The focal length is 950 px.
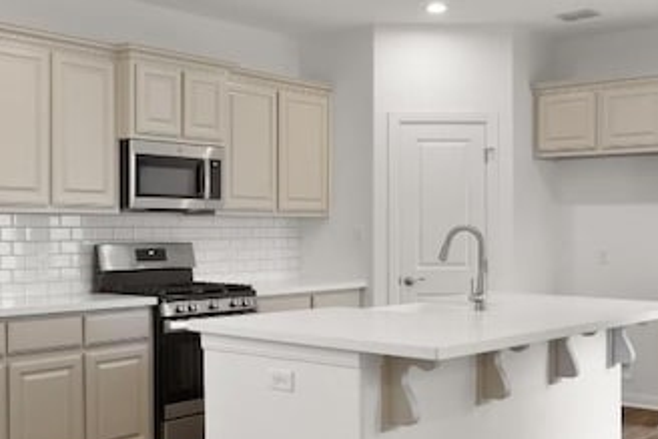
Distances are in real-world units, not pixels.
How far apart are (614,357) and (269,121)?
8.58 ft

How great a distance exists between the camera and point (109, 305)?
4.70 metres

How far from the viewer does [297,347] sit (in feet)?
10.7

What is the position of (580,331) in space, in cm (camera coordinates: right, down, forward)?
(95, 43, 363)

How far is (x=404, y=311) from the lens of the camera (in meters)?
3.98

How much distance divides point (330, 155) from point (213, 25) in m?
1.18

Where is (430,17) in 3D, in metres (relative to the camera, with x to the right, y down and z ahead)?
(0.65, -1.31, 6.22)

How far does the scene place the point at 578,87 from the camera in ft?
21.7

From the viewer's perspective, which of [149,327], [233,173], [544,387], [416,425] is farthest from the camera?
[233,173]

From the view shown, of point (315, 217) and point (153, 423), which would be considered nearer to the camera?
point (153, 423)

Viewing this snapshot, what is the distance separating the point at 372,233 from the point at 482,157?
924 millimetres

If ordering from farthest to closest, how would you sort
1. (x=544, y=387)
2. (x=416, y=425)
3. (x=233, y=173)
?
(x=233, y=173), (x=544, y=387), (x=416, y=425)

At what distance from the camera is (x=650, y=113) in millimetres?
6319

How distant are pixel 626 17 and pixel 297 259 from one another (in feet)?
8.96

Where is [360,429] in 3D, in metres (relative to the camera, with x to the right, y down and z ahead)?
(0.10, 0.69, 3.09)

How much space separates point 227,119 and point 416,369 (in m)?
2.83

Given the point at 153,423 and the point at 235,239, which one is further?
the point at 235,239

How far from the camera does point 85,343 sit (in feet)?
15.1

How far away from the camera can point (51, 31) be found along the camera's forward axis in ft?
16.0

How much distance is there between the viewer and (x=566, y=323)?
357cm

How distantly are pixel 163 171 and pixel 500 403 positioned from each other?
242cm

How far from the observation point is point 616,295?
6759mm

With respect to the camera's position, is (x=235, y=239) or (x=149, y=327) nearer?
(x=149, y=327)
